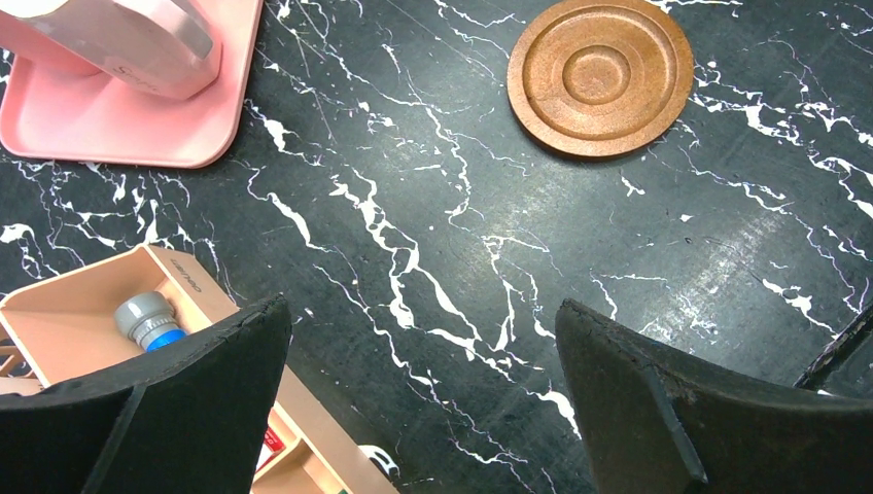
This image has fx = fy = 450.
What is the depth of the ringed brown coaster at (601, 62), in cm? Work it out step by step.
Real size ≈ 10.8 cm
Opposite edges: (508, 78), (692, 78)
Apparent size = 692 - 508 = 184 px
Distance from the camera = focal length · real size / apparent size = 450 · 10.8 / 184 = 26.4 cm
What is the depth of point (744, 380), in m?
0.079
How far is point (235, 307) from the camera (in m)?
0.305
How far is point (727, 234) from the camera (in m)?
0.252
